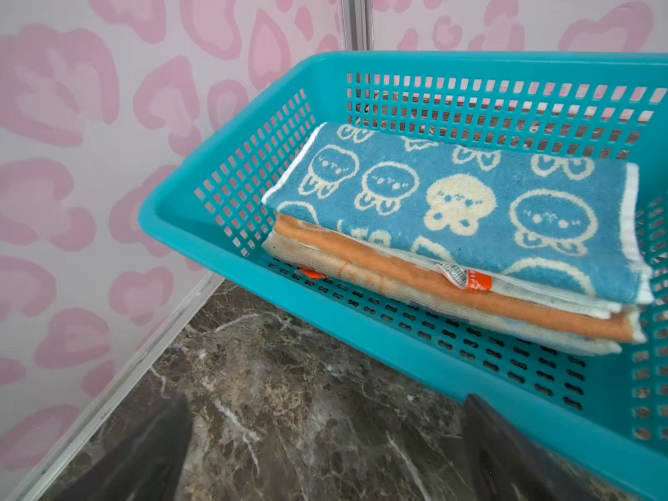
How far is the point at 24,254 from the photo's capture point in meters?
0.200

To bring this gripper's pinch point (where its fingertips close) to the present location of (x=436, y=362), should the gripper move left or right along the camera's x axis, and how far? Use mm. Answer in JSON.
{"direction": "right", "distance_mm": 43}

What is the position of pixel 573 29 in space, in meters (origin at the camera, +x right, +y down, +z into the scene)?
(0.269, -0.232, 0.328)

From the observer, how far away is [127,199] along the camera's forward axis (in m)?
0.249

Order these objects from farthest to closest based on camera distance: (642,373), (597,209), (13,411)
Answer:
(13,411), (597,209), (642,373)

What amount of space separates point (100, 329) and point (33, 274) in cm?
7.6

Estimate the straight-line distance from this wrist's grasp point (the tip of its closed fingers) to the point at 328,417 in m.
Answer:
0.118

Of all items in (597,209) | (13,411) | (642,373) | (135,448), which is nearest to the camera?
(135,448)

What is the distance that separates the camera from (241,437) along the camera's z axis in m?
0.197

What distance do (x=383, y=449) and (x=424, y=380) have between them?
0.108 meters

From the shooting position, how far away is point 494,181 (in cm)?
23.4

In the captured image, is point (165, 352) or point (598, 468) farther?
point (165, 352)

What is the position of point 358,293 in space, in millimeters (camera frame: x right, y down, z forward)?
(21, 36, 249)

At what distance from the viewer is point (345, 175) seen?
26.6 centimetres

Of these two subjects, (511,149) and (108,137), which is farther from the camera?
(511,149)

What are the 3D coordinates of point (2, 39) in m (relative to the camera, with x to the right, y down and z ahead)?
(-0.204, -0.122, 0.164)

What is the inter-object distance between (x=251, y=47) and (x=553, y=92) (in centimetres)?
29.1

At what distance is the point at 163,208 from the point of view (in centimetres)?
20.2

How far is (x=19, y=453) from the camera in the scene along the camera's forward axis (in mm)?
233

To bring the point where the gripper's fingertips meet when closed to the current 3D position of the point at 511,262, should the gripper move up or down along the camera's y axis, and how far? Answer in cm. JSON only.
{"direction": "up", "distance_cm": 4.4}

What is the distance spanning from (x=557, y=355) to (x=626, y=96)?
0.597 feet

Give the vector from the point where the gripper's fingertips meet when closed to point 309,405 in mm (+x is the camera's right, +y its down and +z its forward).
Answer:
(-14, 54, 109)

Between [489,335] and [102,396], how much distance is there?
352 mm

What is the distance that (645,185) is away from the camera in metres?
0.229

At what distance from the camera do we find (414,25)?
1.313ft

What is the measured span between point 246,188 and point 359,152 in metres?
0.114

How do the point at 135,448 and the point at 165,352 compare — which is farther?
the point at 165,352
